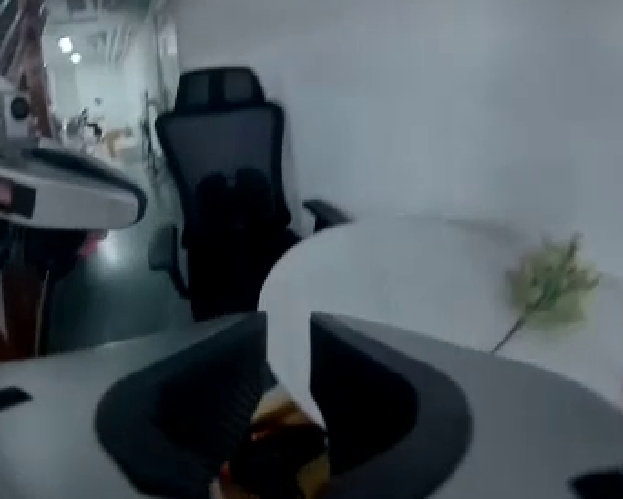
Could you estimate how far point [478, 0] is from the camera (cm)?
Approx. 40.8 cm
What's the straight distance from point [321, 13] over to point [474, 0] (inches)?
Approx. 20.6 in
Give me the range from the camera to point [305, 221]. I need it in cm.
Approx. 119.4 cm
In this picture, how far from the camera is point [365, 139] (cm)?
Approx. 80.5 cm
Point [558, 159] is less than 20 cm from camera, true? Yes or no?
No
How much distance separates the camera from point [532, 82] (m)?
Approx. 0.420 m
